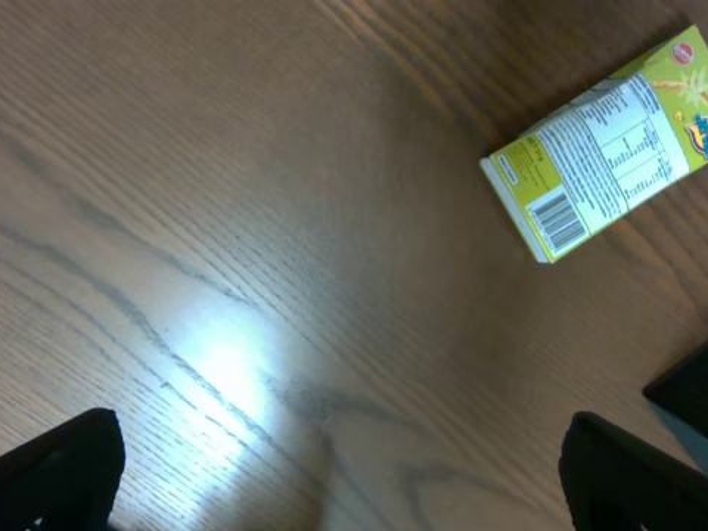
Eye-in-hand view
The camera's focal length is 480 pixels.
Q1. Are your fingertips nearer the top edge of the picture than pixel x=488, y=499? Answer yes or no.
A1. Yes.

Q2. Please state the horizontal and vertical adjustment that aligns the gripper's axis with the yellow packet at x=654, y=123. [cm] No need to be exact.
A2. Right by 19 cm and up by 2 cm.

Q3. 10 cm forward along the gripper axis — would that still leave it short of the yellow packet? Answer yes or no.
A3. Yes.

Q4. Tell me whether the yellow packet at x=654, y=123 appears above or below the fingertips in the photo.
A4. Above.

